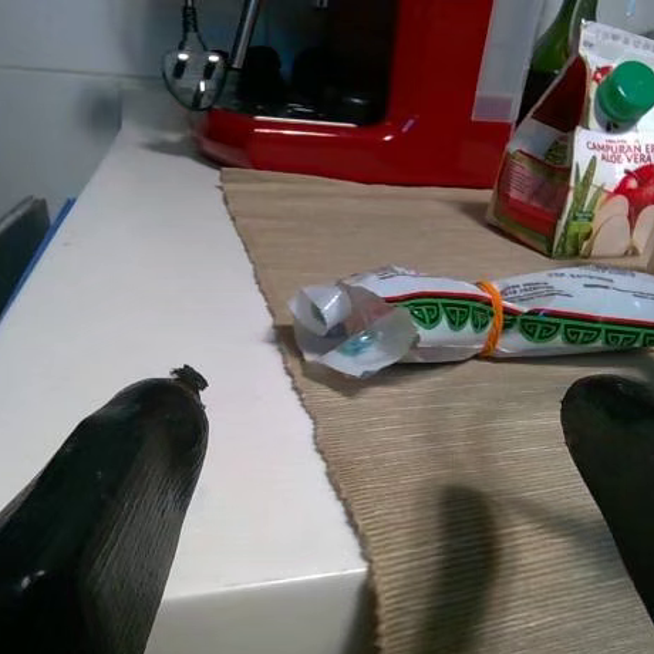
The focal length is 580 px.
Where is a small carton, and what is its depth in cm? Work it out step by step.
Position in the image: (590, 157)
Edge pixels: (562, 258), (628, 32)
Size in pixels = √((628 - 562)² + (258 - 32)²) = 235 px
True size ≈ 12.4 cm
Depth = focal length × true size / size in pixels = 580 × 12.4 / 235 = 30.6 cm
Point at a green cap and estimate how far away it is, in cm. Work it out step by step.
Position in the image: (629, 91)
Edge pixels: (606, 115), (651, 70)
Size in pixels = √((651 - 606)² + (115 - 70)²) = 64 px
True size ≈ 3.1 cm
Depth = focal length × true size / size in pixels = 580 × 3.1 / 64 = 28.1 cm
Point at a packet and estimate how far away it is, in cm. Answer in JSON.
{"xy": [363, 323], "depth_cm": 17.1}
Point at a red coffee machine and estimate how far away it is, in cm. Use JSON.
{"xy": [404, 95], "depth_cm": 41.9}
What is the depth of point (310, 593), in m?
0.122
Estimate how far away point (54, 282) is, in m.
0.226
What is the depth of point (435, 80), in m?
0.416
